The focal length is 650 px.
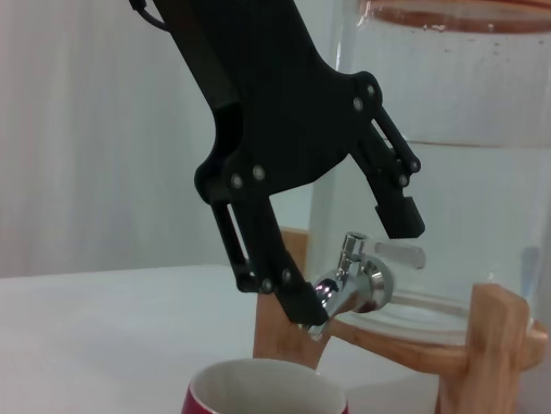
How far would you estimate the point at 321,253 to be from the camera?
1.299 feet

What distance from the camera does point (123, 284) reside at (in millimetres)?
764

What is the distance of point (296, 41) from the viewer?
23.9 centimetres

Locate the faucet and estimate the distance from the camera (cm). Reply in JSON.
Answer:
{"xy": [364, 284], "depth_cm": 36.2}

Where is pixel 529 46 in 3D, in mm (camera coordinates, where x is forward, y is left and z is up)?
(351, -134, 85)

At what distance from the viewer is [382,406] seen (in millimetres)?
531

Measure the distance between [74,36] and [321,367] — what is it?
2.742 feet

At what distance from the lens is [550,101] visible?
0.36m

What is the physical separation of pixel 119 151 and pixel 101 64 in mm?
154

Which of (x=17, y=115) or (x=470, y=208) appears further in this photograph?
(x=17, y=115)

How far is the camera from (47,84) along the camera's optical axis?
128.0cm

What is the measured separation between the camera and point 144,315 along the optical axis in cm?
67.3

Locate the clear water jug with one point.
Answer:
(468, 178)

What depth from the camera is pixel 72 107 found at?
120.2 cm

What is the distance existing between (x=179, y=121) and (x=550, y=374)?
60.5 cm

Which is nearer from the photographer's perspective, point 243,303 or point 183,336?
point 183,336

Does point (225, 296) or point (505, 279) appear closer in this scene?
point (505, 279)

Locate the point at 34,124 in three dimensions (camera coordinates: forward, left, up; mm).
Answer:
(1337, 484, 165)

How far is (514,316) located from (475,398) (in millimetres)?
53
